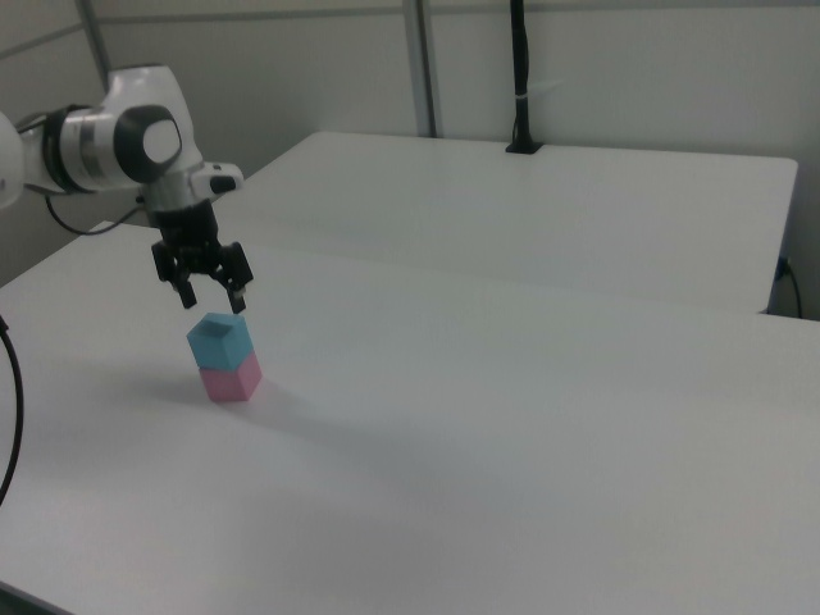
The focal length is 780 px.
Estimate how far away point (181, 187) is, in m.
1.001
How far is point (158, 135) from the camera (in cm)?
91.5
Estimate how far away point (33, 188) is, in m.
0.932
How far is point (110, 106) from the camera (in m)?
0.902
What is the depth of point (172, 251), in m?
1.090
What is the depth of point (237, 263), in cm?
105.5
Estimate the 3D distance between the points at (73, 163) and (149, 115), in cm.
10.2
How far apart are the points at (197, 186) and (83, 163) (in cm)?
15.4
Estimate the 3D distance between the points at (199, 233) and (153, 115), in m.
0.179
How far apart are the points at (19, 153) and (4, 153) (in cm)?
2.1
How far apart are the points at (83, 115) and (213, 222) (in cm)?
21.9
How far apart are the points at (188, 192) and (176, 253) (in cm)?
11.5
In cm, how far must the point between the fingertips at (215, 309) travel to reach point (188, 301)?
4.6
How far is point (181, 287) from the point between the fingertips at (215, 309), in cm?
5.9
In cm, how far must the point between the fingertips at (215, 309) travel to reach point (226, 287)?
6.6
